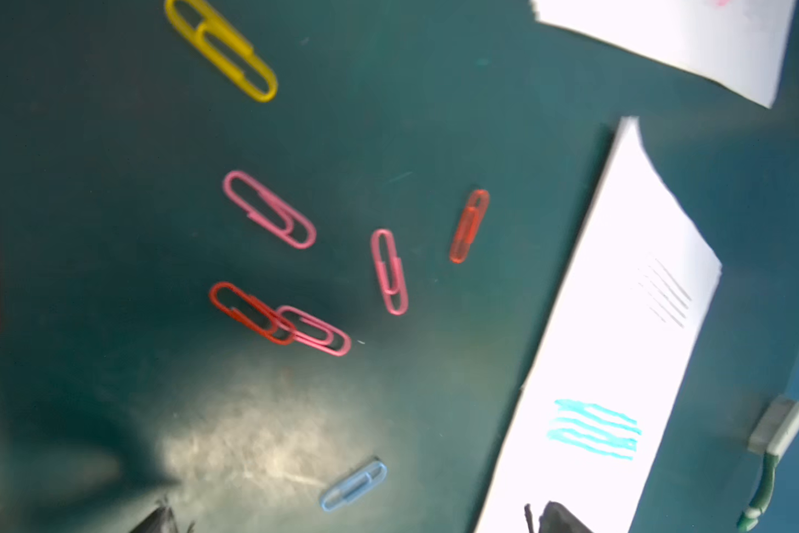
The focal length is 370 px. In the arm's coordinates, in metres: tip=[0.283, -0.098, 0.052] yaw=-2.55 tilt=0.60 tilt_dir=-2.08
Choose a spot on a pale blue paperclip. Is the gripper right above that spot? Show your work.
Pale blue paperclip: pixel (354, 486)
Spot straight below the gripper: (300, 439)
Gap right in the picture ≈ 0.022 m
Gap up in the picture ≈ -0.025 m
Picture right, in the arm's axes = (cos(yaw), sin(yaw)) = (cos(-2.55), sin(-2.55)) = (-0.830, -0.558)
Picture up, in the arm's axes = (-sin(yaw), cos(yaw)) = (0.558, -0.830)
Move = gap right * picture right + gap up * picture up = 0.022 * (-0.830, -0.558) + (-0.025) * (0.558, -0.830) = (-0.032, 0.008) m
Target = tip + move = (0.283, -0.098) + (-0.032, 0.008) = (0.251, -0.090) m
Length of the move = sqrt((-0.032)^2 + 0.008^2) = 0.033 m
Lined up (within 0.02 m)? 0.033 >= 0.02, so no
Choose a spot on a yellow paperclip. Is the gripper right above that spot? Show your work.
Yellow paperclip: pixel (220, 42)
Spot straight below the gripper: (300, 439)
Gap right in the picture ≈ -0.019 m
Gap up in the picture ≈ 0.110 m
Picture right, in the arm's axes = (cos(yaw), sin(yaw)) = (cos(-2.55), sin(-2.55)) = (-0.830, -0.558)
Picture up, in the arm's axes = (-sin(yaw), cos(yaw)) = (0.558, -0.830)
Move = gap right * picture right + gap up * picture up = -0.019 * (-0.830, -0.558) + 0.110 * (0.558, -0.830) = (0.077, -0.081) m
Target = tip + move = (0.283, -0.098) + (0.077, -0.081) = (0.360, -0.179) m
Length of the move = sqrt(0.077^2 + (-0.081)^2) = 0.112 m
Lined up (within 0.02 m)? 0.112 >= 0.02, so no
